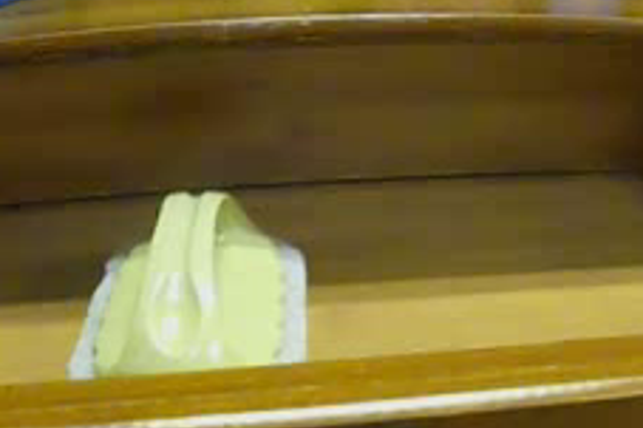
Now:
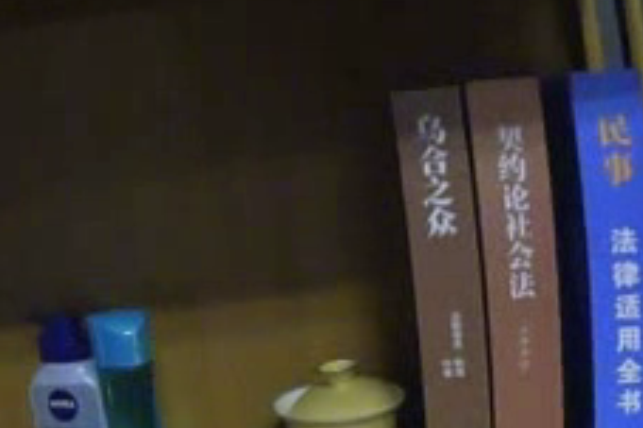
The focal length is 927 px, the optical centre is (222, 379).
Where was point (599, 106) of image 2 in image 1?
out of view
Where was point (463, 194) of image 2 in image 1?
out of view
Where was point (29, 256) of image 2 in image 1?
out of view
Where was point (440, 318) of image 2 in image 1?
out of view
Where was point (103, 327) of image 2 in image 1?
out of view
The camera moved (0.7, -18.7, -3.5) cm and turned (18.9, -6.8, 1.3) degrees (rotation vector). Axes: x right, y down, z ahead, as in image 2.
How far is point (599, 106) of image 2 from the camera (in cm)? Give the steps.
Match in image 1: out of view, so can't triangulate
Depth ≈ 41.9 cm
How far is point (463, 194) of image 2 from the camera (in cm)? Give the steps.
Match in image 1: out of view, so can't triangulate
Depth ≈ 45.1 cm
